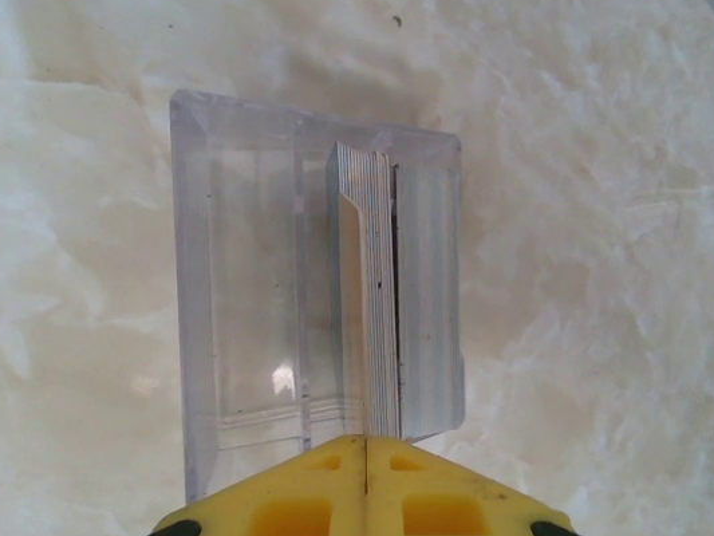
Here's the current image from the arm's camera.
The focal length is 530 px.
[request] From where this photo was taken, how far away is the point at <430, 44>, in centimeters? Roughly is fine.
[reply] 23
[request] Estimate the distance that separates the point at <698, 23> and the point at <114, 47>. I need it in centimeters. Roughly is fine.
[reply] 35
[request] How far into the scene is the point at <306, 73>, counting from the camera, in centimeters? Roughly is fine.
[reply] 20
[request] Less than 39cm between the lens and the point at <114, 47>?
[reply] Yes.
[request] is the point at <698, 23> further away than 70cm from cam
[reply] No.
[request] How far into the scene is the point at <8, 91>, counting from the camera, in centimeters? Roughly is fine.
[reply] 16
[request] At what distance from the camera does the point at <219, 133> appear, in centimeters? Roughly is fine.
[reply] 19
